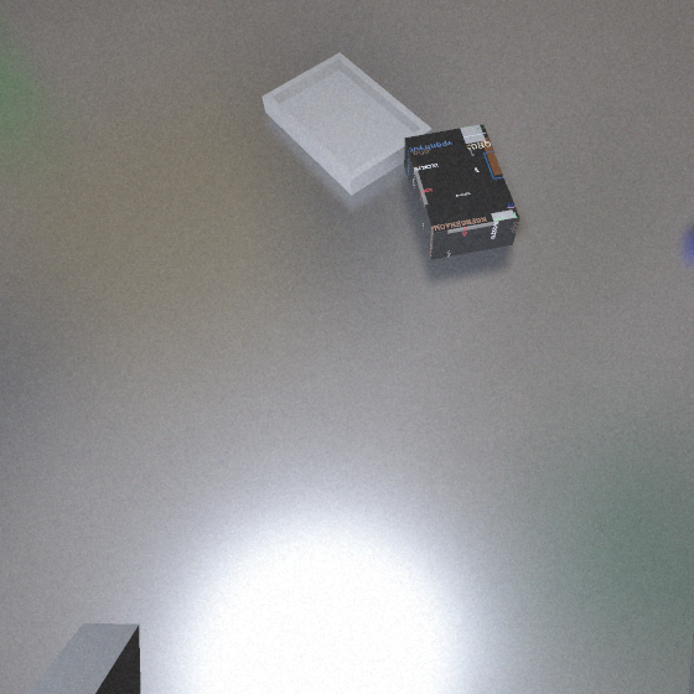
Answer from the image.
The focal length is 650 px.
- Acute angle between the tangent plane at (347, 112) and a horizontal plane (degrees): 0
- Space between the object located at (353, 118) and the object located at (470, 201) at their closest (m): 0.005
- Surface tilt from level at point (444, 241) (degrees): 90
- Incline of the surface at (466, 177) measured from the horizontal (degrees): 0
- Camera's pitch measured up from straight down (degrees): 28
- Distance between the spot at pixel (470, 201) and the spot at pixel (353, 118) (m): 0.164
